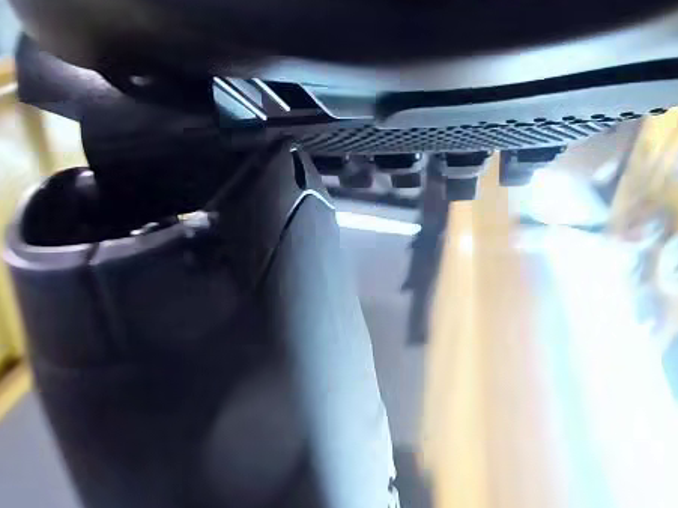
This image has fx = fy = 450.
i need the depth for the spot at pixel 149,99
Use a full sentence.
The depth of the spot at pixel 149,99 is 66 millimetres.

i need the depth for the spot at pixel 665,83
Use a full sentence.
The depth of the spot at pixel 665,83 is 58 millimetres.

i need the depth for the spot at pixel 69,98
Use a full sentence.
The depth of the spot at pixel 69,98 is 73 millimetres.

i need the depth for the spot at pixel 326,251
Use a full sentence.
The depth of the spot at pixel 326,251 is 92 millimetres.

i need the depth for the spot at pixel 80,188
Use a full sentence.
The depth of the spot at pixel 80,188 is 69 millimetres.

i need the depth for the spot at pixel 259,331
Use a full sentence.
The depth of the spot at pixel 259,331 is 61 millimetres.

